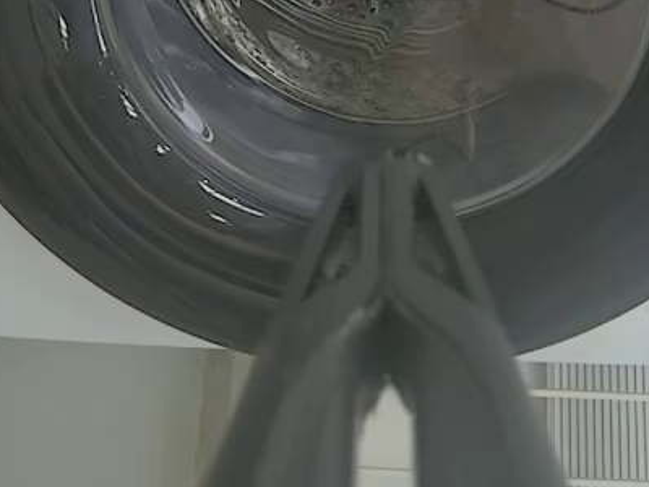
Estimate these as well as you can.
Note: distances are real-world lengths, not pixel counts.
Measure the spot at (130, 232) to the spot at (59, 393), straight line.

738 mm

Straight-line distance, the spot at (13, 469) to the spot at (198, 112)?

737 mm

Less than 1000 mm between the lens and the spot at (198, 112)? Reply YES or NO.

YES

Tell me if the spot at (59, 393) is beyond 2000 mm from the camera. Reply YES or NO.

NO

